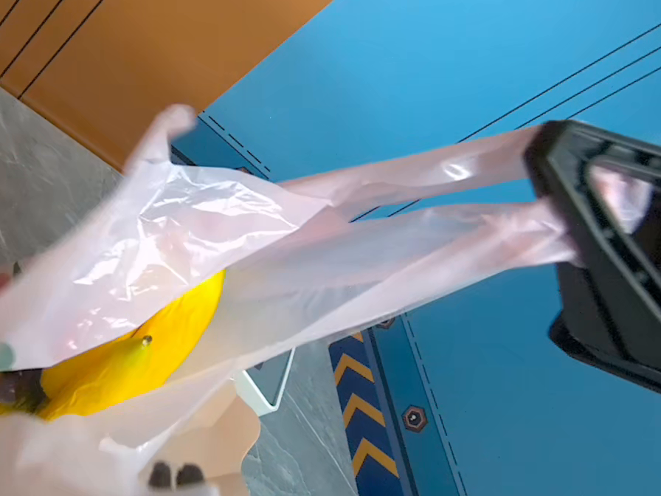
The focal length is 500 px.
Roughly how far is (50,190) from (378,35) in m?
0.463

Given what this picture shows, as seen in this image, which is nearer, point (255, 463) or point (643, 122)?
point (255, 463)

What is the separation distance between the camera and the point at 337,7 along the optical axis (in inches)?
24.70

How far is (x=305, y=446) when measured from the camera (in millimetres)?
831

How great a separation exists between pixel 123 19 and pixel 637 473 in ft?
2.899

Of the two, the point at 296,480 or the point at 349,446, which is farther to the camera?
the point at 349,446

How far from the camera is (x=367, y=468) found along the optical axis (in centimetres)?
99.1

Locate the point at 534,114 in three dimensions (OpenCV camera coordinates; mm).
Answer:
(278, -186, 830)

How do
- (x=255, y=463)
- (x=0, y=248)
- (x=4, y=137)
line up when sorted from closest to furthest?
(x=0, y=248) < (x=4, y=137) < (x=255, y=463)

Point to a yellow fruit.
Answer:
(136, 345)

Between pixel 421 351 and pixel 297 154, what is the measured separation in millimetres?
466

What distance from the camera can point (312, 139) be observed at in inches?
30.76

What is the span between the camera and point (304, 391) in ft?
2.948

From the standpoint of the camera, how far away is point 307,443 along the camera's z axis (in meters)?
0.840

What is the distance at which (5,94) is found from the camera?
54.9cm

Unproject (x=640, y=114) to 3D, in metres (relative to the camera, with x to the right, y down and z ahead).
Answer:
(0.422, -0.185, 0.870)

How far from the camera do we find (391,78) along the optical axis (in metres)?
0.728

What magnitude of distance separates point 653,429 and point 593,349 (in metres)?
0.734
